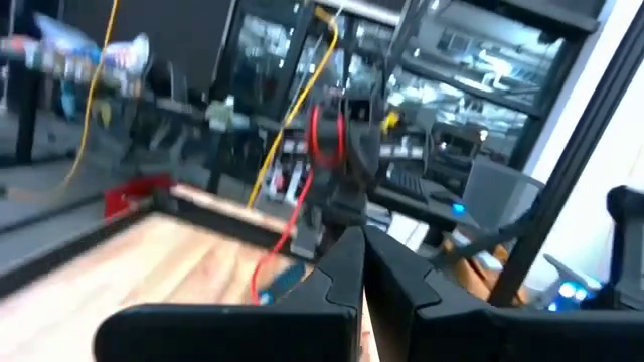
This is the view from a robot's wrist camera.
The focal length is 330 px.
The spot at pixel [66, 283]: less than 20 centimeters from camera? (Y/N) N
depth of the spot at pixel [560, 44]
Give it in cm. 307.1 centimeters
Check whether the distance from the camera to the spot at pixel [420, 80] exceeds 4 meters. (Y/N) N
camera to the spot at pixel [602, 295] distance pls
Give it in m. 0.690 meters
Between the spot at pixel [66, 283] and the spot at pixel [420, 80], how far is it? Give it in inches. 137.7 inches
